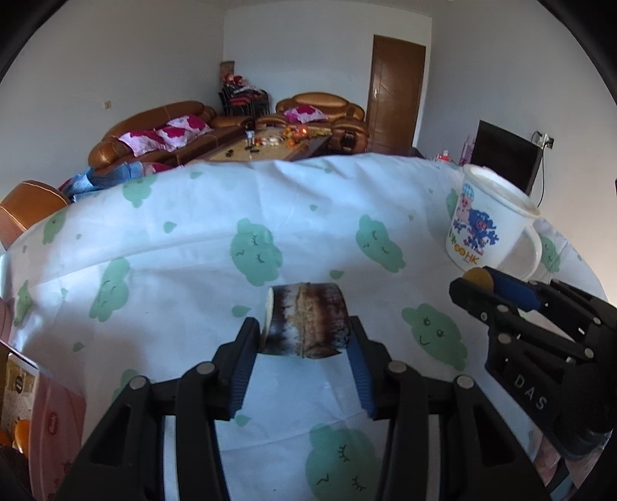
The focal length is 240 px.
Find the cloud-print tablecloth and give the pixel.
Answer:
(185,247)

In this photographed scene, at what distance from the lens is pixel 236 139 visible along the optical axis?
2.578 metres

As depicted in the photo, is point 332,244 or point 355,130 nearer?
point 332,244

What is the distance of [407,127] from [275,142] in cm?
292.6

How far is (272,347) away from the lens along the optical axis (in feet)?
0.328

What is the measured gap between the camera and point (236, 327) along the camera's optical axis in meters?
0.156

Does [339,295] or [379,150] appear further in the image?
[379,150]

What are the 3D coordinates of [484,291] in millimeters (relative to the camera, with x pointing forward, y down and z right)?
(109, 16, 109)

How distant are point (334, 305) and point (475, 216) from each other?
17.5 centimetres

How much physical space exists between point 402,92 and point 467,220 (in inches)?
162.59

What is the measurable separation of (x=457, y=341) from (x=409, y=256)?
0.332 ft

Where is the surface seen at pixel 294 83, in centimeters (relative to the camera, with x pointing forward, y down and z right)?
(304.5, -298.3, -12.8)

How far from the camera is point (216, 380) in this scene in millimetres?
68

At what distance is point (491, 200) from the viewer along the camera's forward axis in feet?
0.494

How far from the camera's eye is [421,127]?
3.119 m

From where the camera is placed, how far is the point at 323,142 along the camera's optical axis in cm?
178.1

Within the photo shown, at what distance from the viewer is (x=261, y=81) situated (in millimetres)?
3090

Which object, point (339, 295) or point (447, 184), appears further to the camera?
point (447, 184)
